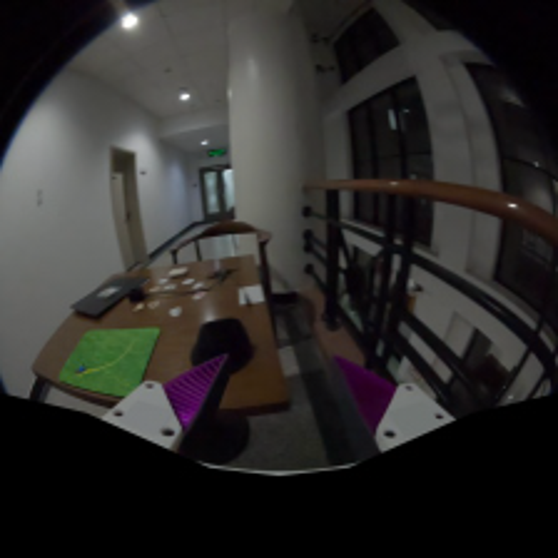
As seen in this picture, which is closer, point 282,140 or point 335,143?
point 282,140

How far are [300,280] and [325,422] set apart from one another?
1.23 metres

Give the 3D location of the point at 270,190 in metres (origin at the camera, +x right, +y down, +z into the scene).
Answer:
(-0.071, -0.686, 1.614)

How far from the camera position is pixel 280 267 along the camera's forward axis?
1827mm

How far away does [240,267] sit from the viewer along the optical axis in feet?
2.62

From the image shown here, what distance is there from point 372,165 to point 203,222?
5.56m

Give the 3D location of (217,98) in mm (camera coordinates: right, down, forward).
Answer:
(-1225, -3586, 3061)

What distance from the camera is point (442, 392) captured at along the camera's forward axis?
1.257 ft

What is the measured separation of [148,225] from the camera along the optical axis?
364.6 centimetres

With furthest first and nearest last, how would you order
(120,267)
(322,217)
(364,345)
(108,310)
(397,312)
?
(120,267) > (322,217) > (364,345) > (397,312) > (108,310)

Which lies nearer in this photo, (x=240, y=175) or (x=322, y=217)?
(x=322, y=217)

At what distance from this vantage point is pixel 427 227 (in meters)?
3.51

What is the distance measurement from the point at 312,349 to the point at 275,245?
2.867 ft

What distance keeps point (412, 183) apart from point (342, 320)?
1044 mm

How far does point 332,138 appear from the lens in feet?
18.08

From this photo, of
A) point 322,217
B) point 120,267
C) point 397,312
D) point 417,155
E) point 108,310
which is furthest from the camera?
point 417,155

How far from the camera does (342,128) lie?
16.832 feet

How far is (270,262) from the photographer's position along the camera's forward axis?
5.989 ft

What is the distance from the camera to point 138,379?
0.961ft

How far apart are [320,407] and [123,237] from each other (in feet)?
12.53

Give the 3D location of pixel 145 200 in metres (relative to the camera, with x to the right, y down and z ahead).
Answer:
(-2.587, -1.505, 3.443)

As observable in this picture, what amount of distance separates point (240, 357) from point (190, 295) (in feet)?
1.11

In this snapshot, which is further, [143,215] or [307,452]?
[143,215]
